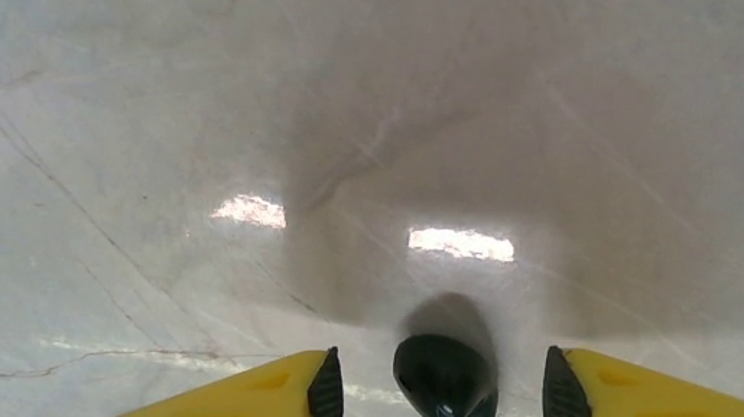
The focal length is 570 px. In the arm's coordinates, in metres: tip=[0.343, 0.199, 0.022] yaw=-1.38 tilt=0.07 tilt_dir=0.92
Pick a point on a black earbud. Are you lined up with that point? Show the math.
Black earbud: at (442, 377)
Going straight down, the gripper lands at: (441, 375)
Error right in the picture ≈ 0.000 m
Error up in the picture ≈ 0.000 m
Picture right, in the arm's axes = (cos(yaw), sin(yaw)) = (cos(-1.38), sin(-1.38)) = (0.190, -0.982)
Picture up, in the arm's axes = (-sin(yaw), cos(yaw)) = (0.982, 0.190)
Move = error right × picture right + error up × picture up = 0.000 × (0.190, -0.982) + 0.000 × (0.982, 0.190) = (0.000, 0.000) m
Goal = tip + move = (0.343, 0.199) + (0.000, 0.000) = (0.343, 0.199) m
Length of the move = √(0.000² + 0.000²) = 0.000 m
Lined up (within 0.02 m)? 0.000 < 0.02, so yes
